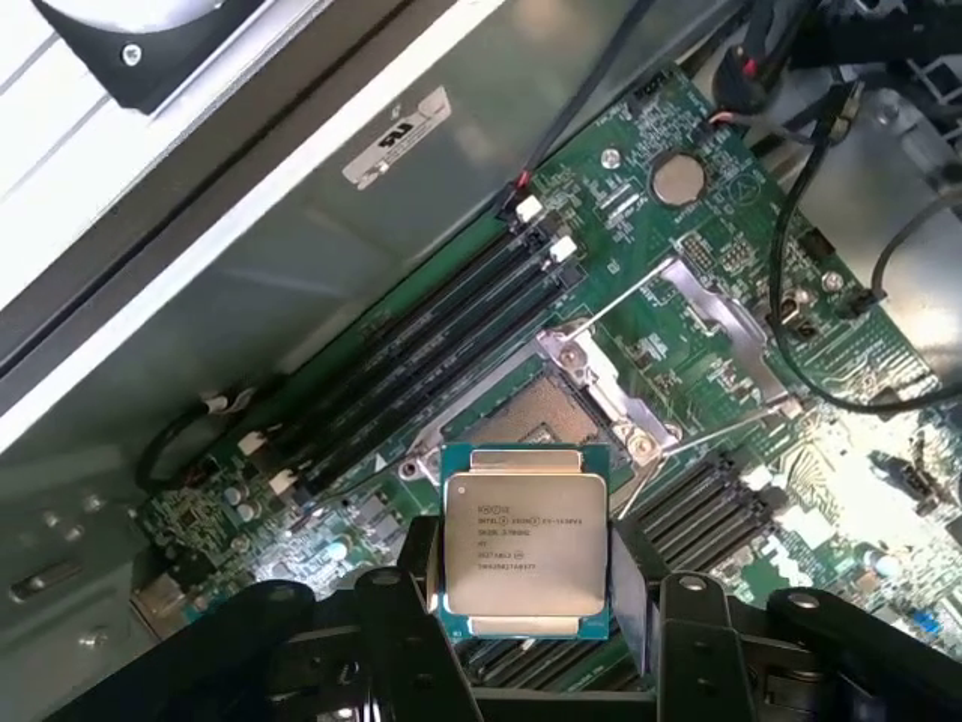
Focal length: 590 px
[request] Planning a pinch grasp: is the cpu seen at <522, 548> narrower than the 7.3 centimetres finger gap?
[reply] Yes
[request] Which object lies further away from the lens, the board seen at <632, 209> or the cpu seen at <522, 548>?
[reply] When the board seen at <632, 209> and the cpu seen at <522, 548> are compared by camera distance, the farther is the board.
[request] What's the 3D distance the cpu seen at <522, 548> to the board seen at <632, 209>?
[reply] The distance separating the cpu seen at <522, 548> and the board seen at <632, 209> is roughly 16.0 centimetres.
